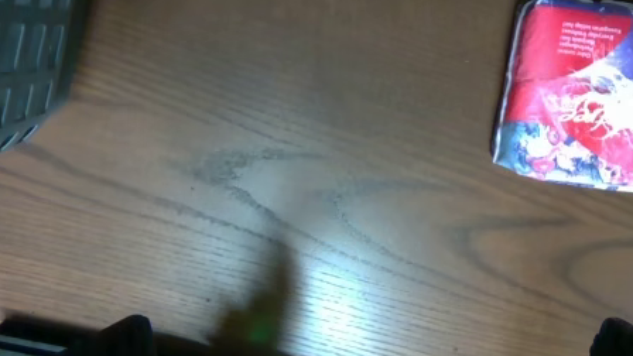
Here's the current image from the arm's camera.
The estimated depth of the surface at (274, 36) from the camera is 34.3 centimeters.
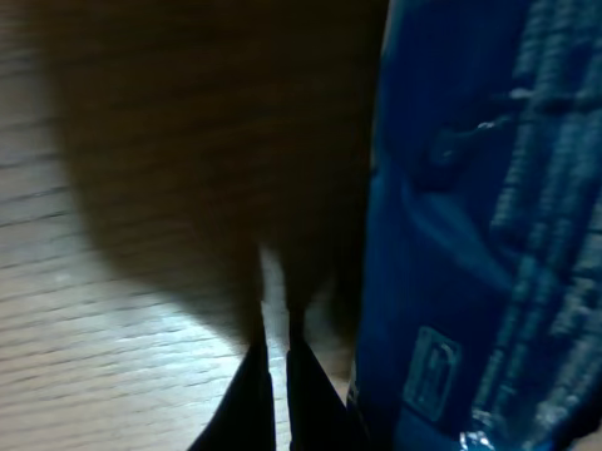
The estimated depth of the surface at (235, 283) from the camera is 8.3 centimeters.
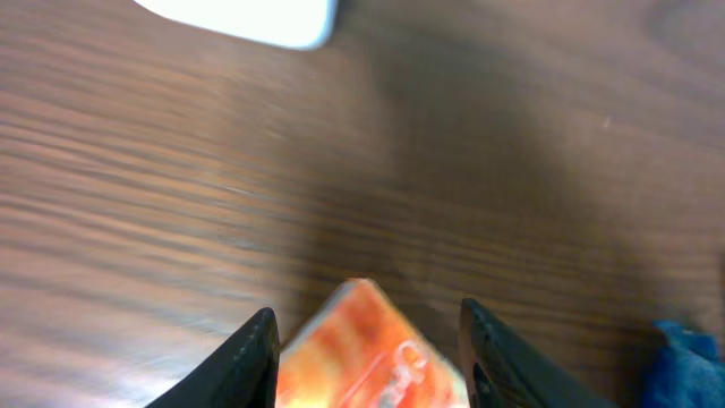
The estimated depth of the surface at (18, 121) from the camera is 14.9 centimeters.
